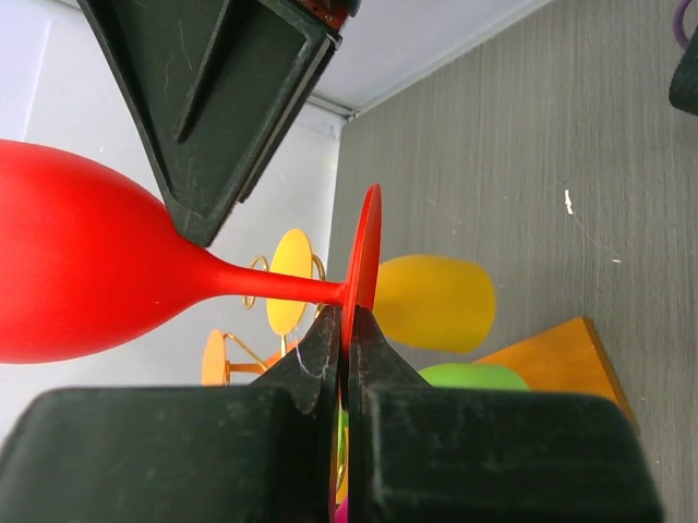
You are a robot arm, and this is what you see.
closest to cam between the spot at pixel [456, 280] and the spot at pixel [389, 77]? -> Between the spot at pixel [456, 280] and the spot at pixel [389, 77], the one more in the foreground is the spot at pixel [456, 280].
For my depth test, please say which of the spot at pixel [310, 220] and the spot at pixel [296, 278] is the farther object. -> Comparing how far the spot at pixel [310, 220] and the spot at pixel [296, 278] are from the camera, the farther is the spot at pixel [310, 220].
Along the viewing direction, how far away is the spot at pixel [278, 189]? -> The spot at pixel [278, 189] lies at roughly 929 millimeters from the camera.
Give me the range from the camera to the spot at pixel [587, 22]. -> The z-distance from the camera to the spot at pixel [587, 22] is 512 millimeters.
